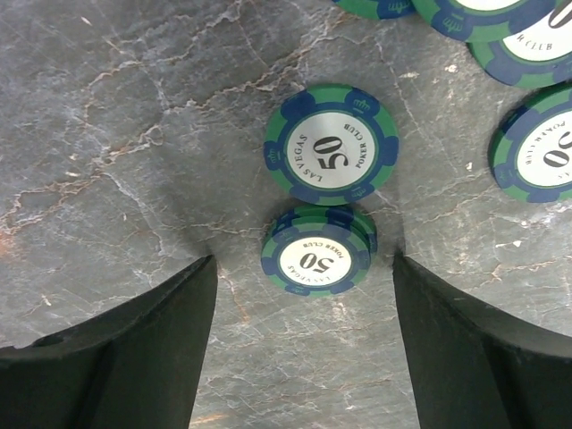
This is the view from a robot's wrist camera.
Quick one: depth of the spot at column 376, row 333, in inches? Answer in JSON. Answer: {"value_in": 7.1}
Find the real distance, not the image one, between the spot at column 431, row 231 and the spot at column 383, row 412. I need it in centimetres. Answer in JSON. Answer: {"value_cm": 15.5}
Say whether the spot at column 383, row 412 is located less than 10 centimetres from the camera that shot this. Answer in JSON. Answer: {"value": false}
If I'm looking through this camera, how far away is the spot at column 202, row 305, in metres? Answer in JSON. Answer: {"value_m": 0.128}
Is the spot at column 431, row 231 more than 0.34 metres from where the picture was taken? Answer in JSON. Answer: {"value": false}
